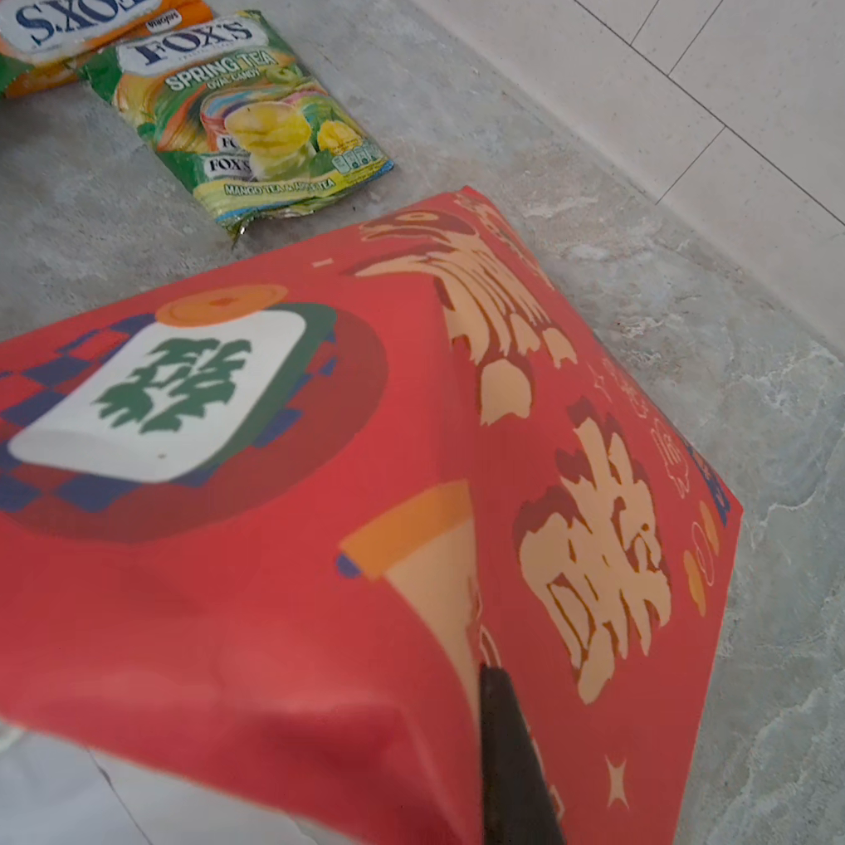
- is the green packet located at (215,92) thinner than 14in across
- yes
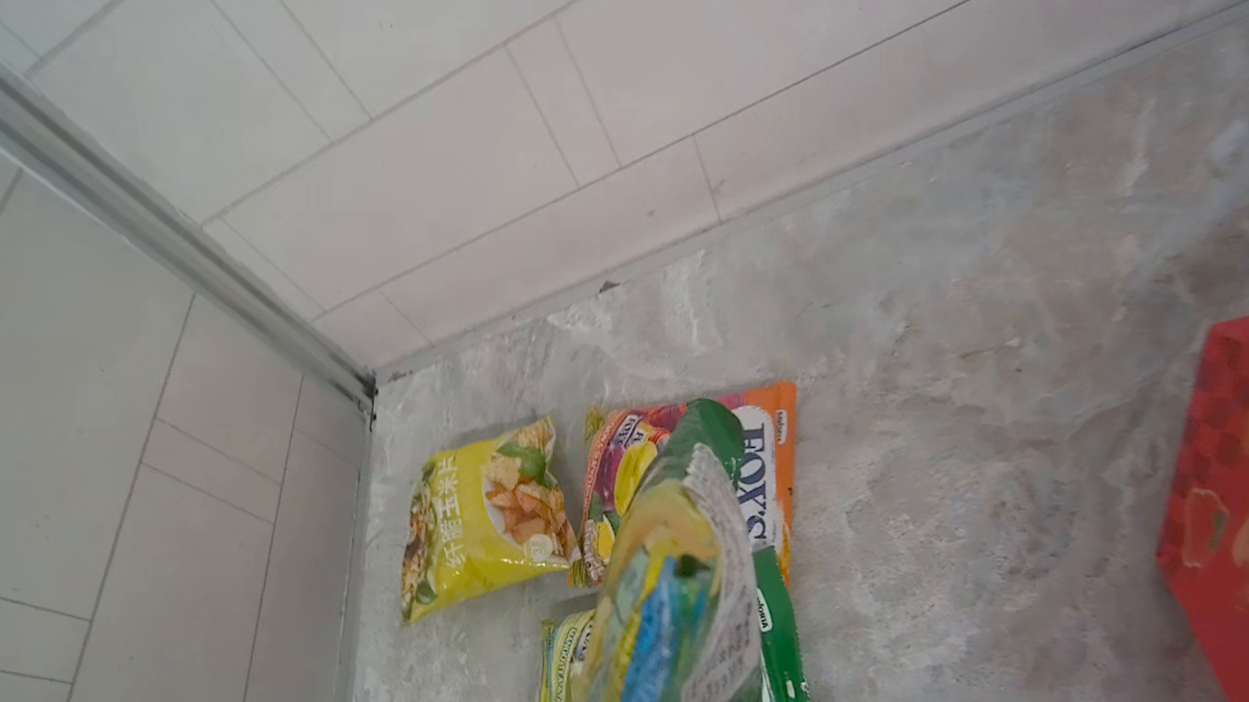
- is the yellow chip packet thinner than 8.4in across
- yes
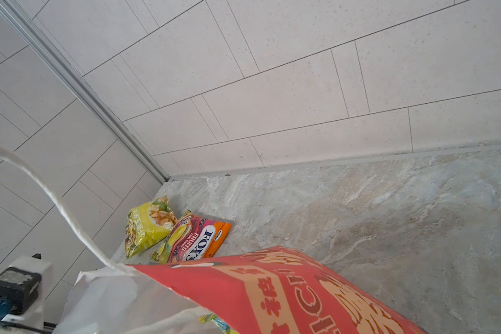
- is the yellow packet located at (152,220) thinner than 7in across
- yes
